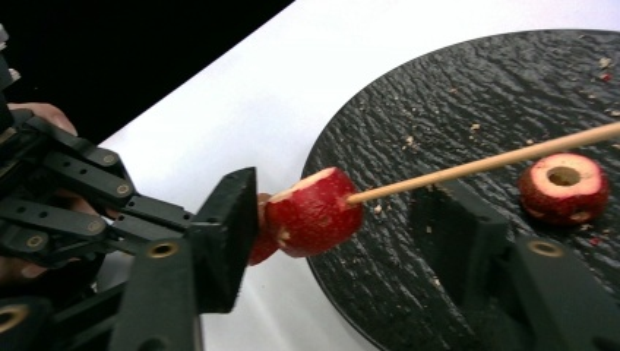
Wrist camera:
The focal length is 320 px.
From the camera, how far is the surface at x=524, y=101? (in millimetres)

181 millimetres from the camera.

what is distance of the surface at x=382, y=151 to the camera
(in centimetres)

20.4 centimetres from the camera.

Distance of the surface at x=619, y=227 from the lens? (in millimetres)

Somewhere near 127 millimetres.

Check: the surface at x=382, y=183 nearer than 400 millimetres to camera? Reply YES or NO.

YES

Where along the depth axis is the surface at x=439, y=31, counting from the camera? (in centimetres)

Estimated at 28.0 centimetres.

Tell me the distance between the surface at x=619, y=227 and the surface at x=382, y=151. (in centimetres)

About 11.5 centimetres.

